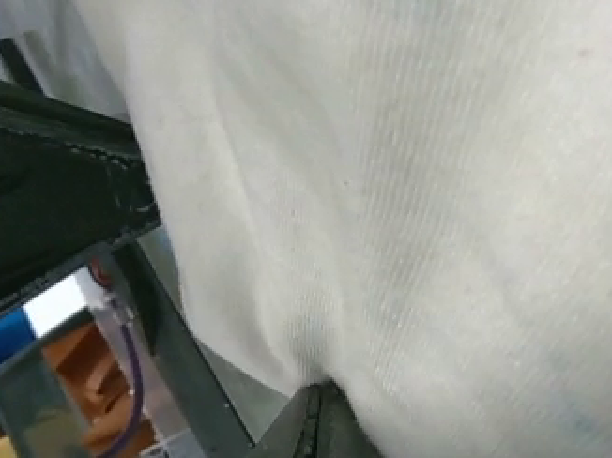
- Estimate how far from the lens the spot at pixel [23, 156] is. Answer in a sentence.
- The distance between the lens and the spot at pixel [23, 156] is 159 mm.
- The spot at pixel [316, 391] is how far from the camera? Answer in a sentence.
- The camera sees the spot at pixel [316, 391] at a depth of 136 mm.
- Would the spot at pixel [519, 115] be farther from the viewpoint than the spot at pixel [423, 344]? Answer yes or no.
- no
